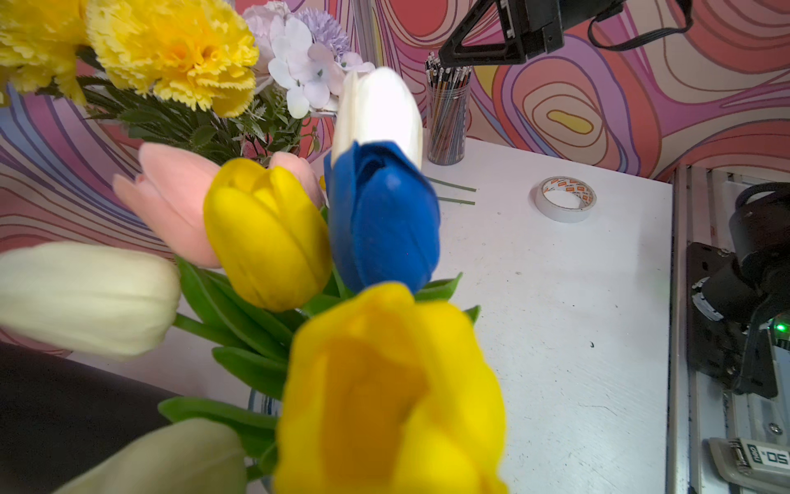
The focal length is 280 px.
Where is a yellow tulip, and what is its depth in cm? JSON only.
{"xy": [267, 232], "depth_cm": 7.2}
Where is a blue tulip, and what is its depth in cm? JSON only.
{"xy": [382, 196], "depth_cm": 6.0}
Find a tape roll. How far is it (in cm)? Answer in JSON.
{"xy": [569, 215], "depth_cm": 45.9}
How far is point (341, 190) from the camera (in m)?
0.06
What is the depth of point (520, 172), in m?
0.57
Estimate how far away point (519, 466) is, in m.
0.28
